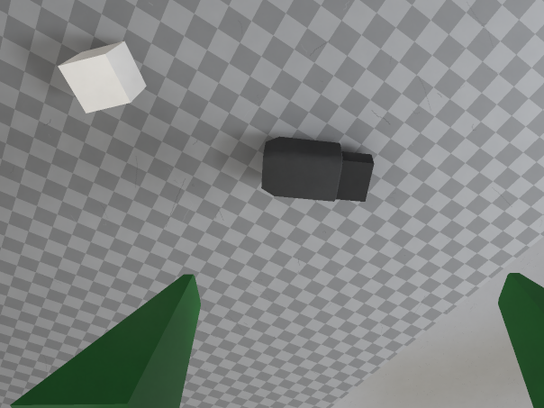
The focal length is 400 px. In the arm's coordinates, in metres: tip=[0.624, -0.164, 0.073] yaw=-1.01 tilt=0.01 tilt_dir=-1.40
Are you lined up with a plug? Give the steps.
Plug: pixel (314, 170)
Going straight down, the gripper lands at: (338, 181)
Error right in the picture ≈ -0.010 m
Error up in the picture ≈ 0.008 m
Picture right, in the arm's axes = (cos(yaw), sin(yaw)) = (cos(-1.01), sin(-1.01)) = (0.532, -0.847)
Picture up, in the arm's axes = (-sin(yaw), cos(yaw)) = (0.847, 0.532)
Move = error right · picture right + error up · picture up = -0.010 · (0.532, -0.847) + 0.008 · (0.847, 0.532) = (0.001, 0.013) m
Target = tip + move = (0.624, -0.164) + (0.001, 0.013) = (0.625, -0.151) m
Length of the move = √(0.001² + 0.013²) = 0.013 m
Lined up (within 0.02 m)? 0.013 < 0.02, so yes
